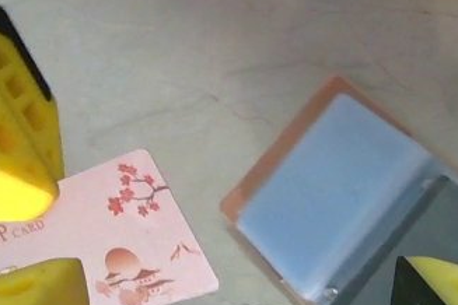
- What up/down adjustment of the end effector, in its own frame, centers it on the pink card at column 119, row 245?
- Down by 2.2 inches.
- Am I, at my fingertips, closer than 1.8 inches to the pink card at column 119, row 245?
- Nope.
